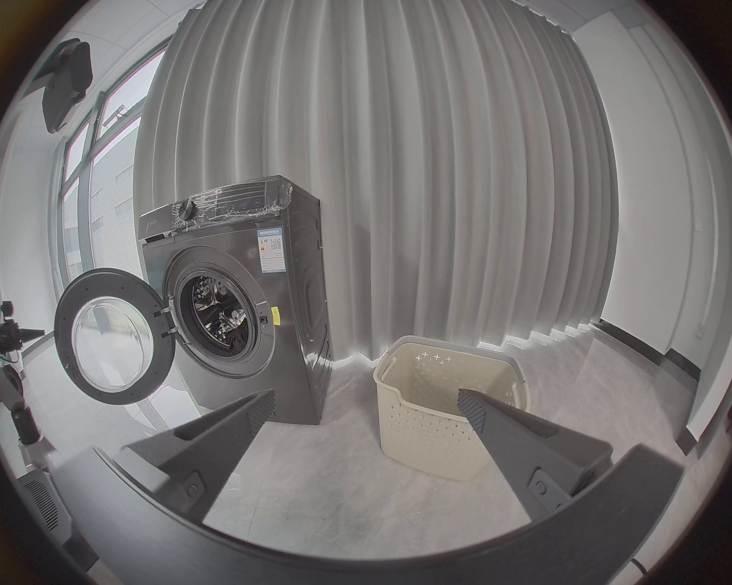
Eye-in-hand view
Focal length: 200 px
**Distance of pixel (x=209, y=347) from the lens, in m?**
About 0.579 metres

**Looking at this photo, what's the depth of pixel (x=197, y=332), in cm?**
About 57.3 centimetres

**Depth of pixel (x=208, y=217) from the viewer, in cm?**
About 41.7 centimetres

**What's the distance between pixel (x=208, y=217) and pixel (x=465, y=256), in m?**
About 1.029 metres

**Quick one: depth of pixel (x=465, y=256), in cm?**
About 91.0 centimetres

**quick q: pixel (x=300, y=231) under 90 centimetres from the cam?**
Yes

